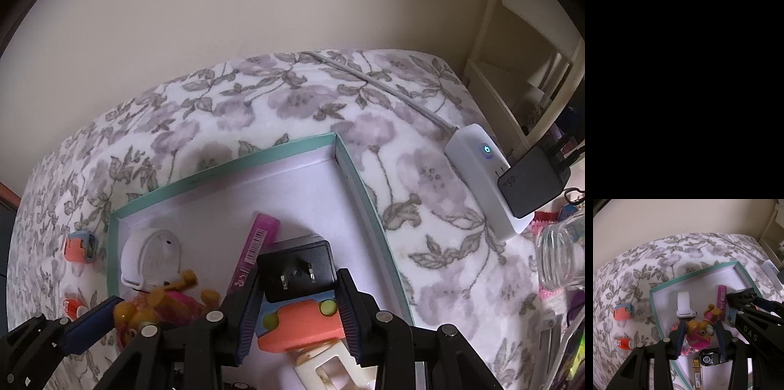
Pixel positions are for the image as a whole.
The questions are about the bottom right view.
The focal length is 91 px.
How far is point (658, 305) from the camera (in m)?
0.19
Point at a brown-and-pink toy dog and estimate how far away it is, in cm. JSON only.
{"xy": [700, 330], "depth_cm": 10.4}
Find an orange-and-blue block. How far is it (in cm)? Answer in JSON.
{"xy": [623, 312], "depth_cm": 16.1}
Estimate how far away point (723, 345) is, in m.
0.07
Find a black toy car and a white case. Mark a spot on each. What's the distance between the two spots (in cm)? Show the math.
Black toy car: at (712, 357), depth ≈ 12.8 cm
White case: at (683, 304), depth ≈ 13.7 cm
Offset across the image ≈ 10.0 cm
Depth offset = 13.7 − 12.8 = 0.9 cm
Distance = √(offset across the image² + depth offset²) = √(10.0² + 0.9²) = 10.0 cm
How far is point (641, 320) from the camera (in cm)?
17.7
